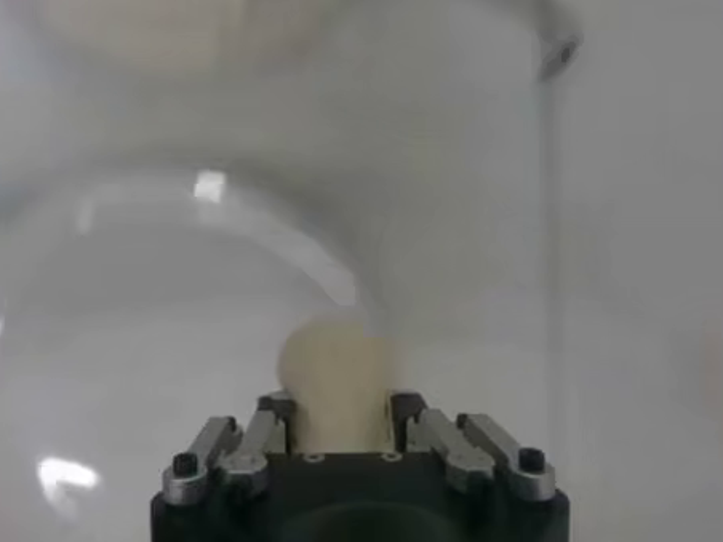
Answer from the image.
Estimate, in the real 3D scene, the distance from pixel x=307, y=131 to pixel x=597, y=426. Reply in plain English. Approximately 344 mm.
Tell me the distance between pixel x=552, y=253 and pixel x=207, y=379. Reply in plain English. Somewhere around 302 mm.
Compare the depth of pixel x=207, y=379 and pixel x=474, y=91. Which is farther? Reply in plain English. Pixel x=474, y=91 lies farther out.
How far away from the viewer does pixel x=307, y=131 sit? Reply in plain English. Its depth is about 402 mm.
